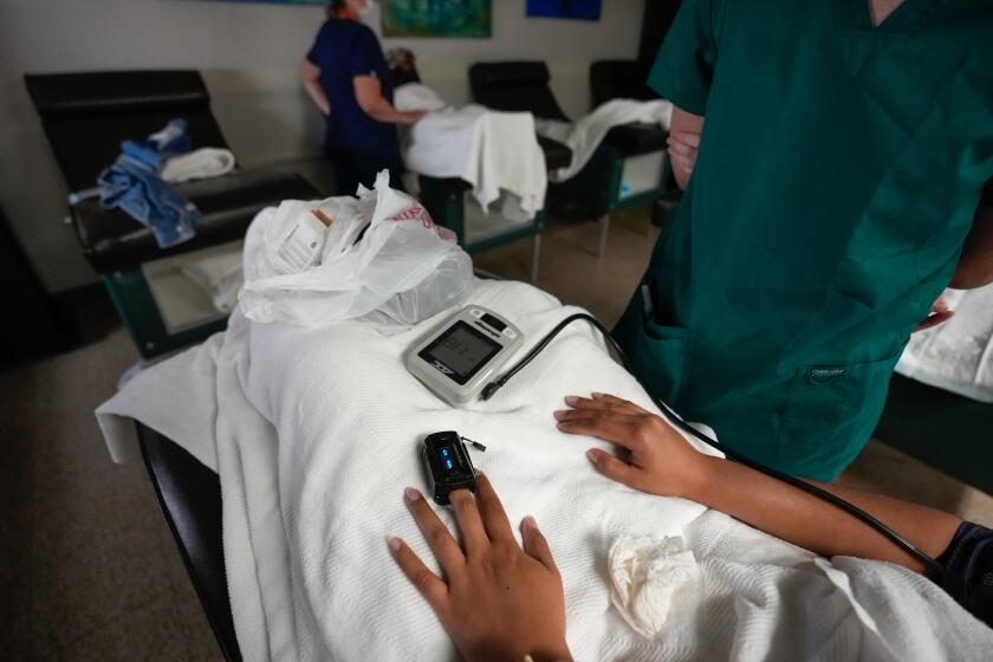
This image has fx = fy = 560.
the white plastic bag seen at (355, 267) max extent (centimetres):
29.3
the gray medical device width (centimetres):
9.3
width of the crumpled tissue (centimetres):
8.8
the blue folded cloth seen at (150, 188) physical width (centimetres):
30.0
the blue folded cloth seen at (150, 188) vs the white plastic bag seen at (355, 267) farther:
blue folded cloth
